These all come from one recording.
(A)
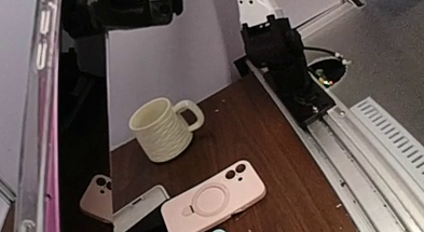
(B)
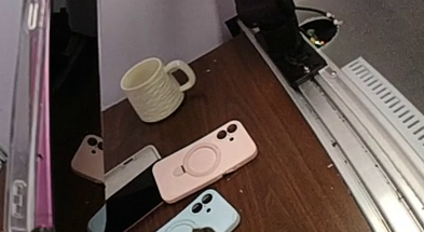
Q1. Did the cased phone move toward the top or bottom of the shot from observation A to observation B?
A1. Top.

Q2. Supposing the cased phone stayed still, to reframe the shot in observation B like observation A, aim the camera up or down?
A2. Up.

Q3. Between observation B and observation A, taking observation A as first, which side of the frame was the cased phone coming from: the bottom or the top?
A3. The bottom.

